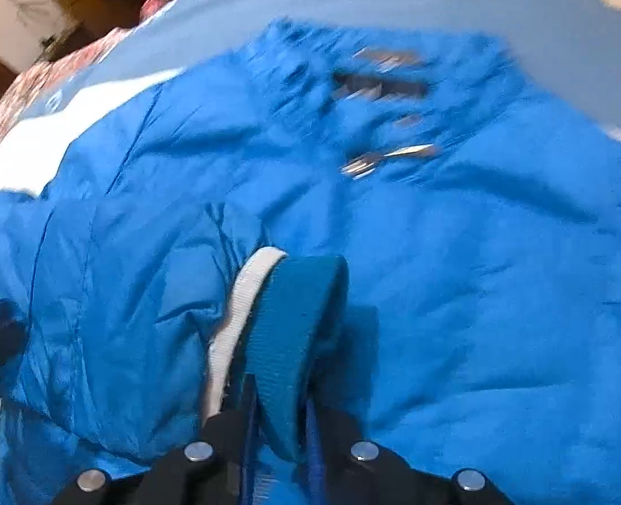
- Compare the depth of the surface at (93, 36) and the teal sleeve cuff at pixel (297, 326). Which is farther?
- It's the surface at (93, 36).
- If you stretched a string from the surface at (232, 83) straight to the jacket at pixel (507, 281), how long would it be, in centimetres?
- Roughly 20.9cm in a straight line.
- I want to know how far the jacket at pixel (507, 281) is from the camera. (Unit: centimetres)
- Estimated at 14.5cm.
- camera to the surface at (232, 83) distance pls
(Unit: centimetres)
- I'd say 22.3cm.
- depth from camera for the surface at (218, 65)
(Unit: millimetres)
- It's about 236mm away.
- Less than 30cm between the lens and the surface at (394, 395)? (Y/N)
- Y.
